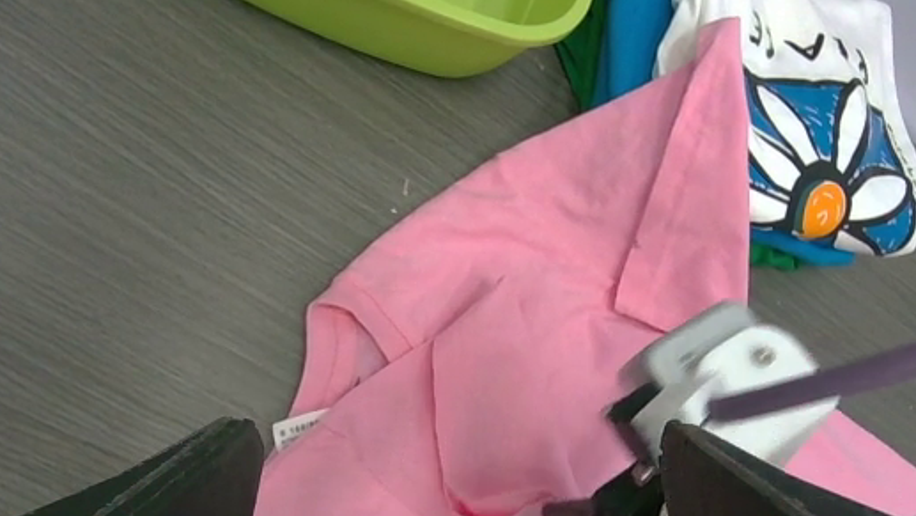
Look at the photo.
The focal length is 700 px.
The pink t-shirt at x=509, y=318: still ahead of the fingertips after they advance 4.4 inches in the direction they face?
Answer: Yes
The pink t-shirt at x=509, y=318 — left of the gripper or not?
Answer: No
